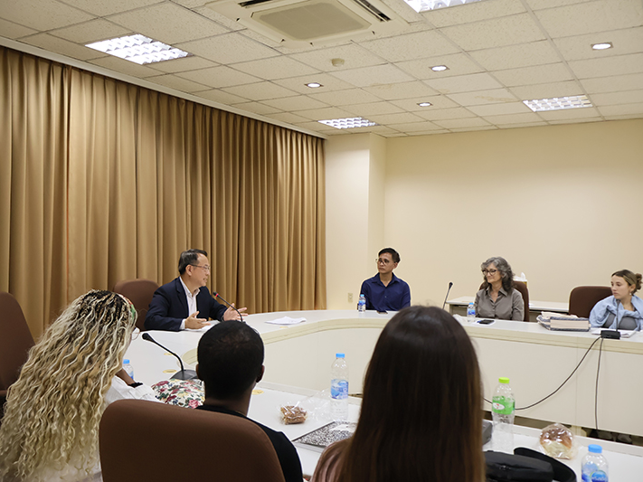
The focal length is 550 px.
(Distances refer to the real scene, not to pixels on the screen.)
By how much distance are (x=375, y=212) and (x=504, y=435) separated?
17.7 feet

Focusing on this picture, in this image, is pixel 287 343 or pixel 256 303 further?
pixel 256 303

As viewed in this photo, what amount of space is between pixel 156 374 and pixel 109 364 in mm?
924

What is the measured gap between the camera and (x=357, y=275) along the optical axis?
22.8 ft

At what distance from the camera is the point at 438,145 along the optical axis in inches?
275

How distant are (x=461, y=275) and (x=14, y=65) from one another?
17.0ft

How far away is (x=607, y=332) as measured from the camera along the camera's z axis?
3333mm

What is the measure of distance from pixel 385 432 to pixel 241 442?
238 mm

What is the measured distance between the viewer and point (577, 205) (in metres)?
6.16

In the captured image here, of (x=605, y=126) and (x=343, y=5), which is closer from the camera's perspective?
(x=343, y=5)

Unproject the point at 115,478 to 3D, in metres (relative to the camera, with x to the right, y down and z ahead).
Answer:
(-0.39, 0.45, 1.04)

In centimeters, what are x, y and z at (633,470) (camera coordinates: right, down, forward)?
(88, 65, 156)

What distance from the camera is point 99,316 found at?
5.06ft

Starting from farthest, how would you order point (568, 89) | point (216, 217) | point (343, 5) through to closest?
point (216, 217)
point (568, 89)
point (343, 5)

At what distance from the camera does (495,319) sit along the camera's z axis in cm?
411

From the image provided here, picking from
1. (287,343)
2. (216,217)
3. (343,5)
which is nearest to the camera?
(343,5)

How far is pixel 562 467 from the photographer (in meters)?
1.45

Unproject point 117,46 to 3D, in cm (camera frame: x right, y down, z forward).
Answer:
(-144, -137, 386)

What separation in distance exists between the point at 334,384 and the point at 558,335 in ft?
6.35

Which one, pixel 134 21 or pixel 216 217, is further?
pixel 216 217

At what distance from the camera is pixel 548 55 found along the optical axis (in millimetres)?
3842

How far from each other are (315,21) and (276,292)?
3.82 meters

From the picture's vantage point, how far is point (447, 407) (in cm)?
83
